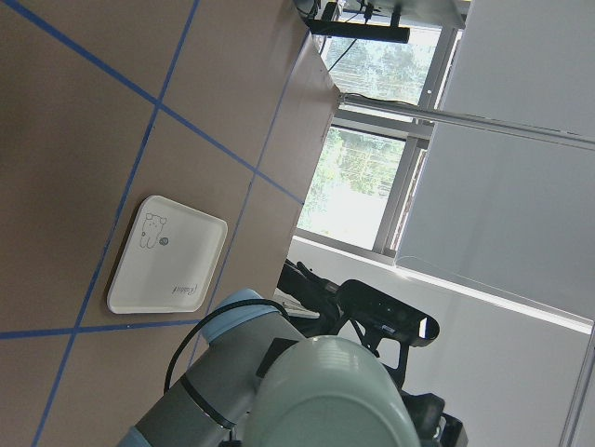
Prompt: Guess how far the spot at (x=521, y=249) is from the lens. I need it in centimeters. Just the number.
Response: 215.2

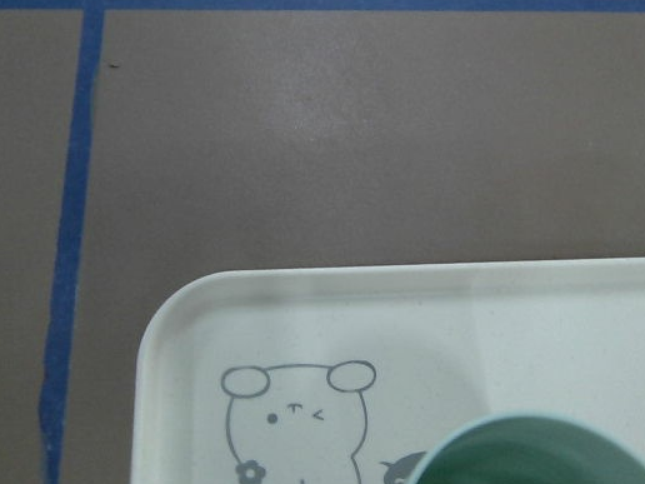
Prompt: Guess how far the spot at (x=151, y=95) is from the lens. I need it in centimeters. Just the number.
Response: 26.8

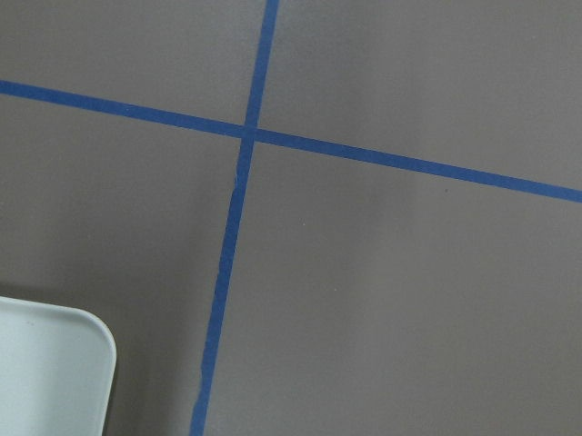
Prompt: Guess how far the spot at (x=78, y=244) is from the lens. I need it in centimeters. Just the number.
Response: 30.8

